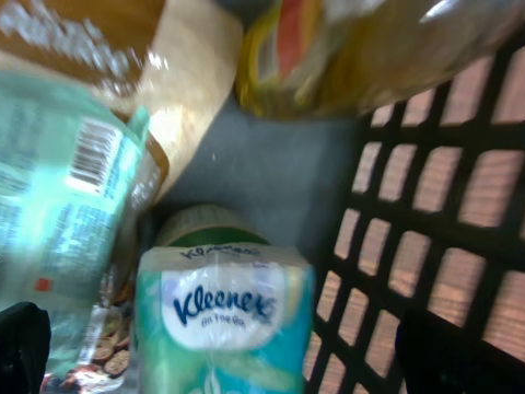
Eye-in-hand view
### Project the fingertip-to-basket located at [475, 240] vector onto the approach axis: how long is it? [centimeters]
around 3 cm

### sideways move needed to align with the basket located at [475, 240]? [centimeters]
right: 9 cm

